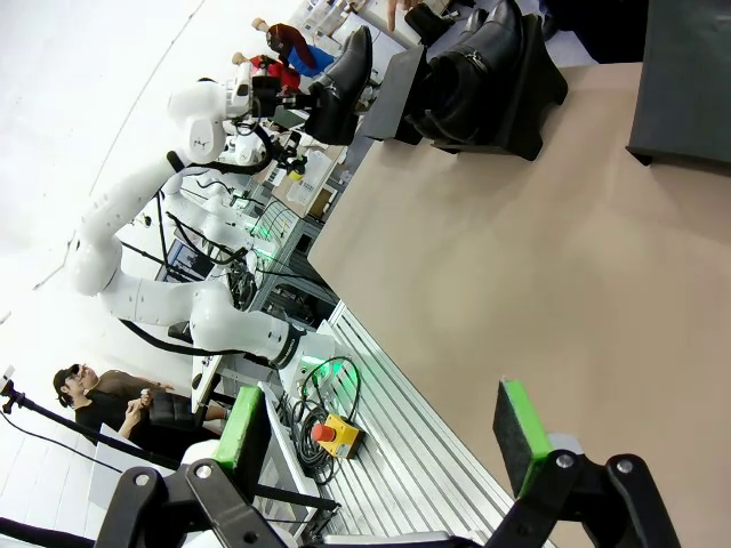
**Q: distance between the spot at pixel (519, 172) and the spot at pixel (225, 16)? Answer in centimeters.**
366.0 centimeters

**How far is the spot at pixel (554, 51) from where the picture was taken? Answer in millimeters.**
2094 millimeters

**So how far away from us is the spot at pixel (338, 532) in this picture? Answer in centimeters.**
76.1 centimeters

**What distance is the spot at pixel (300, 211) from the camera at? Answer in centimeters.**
196.1 centimeters

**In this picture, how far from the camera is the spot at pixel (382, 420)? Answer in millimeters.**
834 millimeters

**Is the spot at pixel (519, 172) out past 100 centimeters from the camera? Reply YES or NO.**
NO

